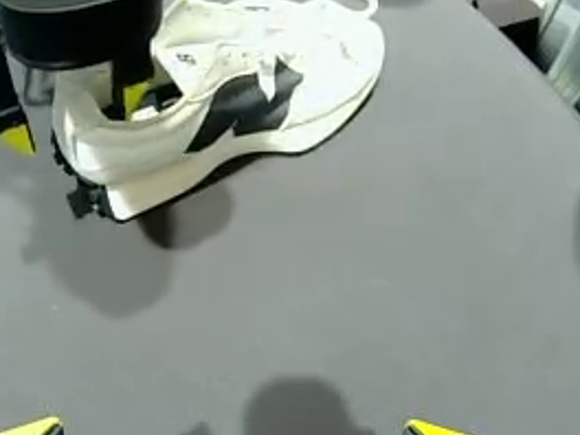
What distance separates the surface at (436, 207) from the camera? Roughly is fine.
37 centimetres

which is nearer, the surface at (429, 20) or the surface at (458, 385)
the surface at (458, 385)

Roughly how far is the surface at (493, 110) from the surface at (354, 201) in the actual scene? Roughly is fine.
19 centimetres

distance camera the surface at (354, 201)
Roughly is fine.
37 centimetres

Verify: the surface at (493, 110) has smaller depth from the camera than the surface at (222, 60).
nope

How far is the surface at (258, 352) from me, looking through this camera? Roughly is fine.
31 centimetres

